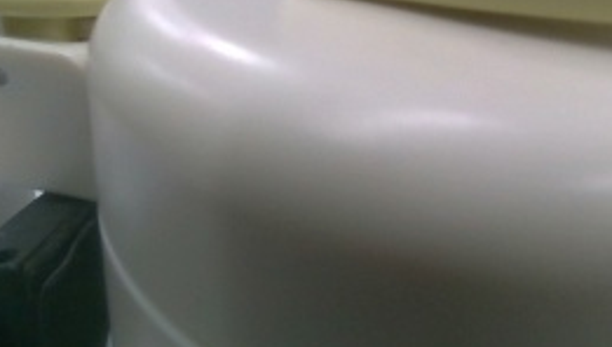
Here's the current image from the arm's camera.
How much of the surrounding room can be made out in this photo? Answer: Very little of the room can be made out, because a close-up object fills most of the view.
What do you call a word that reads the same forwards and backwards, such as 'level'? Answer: A palindrome
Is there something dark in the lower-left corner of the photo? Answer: Yes, there is.
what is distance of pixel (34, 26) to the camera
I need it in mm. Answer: Approx. 71 millimeters
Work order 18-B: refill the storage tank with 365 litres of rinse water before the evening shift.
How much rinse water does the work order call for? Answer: The work order calls for 365 litres of rinse water.
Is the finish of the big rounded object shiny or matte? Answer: Shiny
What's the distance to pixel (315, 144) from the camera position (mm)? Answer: Approx. 45 millimeters
